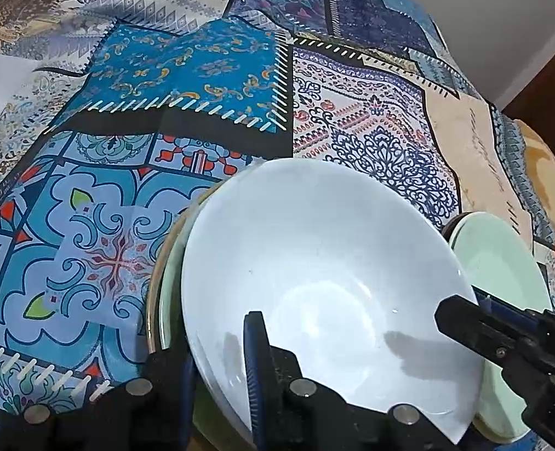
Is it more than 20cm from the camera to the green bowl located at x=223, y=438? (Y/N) N
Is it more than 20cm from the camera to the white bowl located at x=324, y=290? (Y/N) N
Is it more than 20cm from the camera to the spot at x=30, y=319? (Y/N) N
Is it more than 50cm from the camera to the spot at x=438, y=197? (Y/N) N
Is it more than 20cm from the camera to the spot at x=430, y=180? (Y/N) Y
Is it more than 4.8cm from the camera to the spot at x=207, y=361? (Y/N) Y
